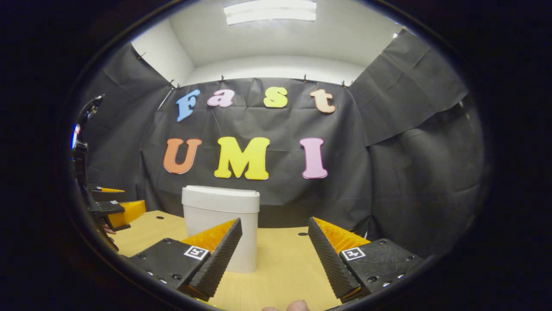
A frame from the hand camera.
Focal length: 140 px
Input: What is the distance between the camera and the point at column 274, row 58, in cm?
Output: 154.1cm
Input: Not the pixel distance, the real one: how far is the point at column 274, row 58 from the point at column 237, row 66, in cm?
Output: 57.8cm
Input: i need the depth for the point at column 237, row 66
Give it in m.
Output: 1.488m
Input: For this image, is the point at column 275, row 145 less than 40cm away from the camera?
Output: no
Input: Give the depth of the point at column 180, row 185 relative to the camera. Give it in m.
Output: 0.769m
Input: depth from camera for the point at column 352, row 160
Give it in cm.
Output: 84.6cm
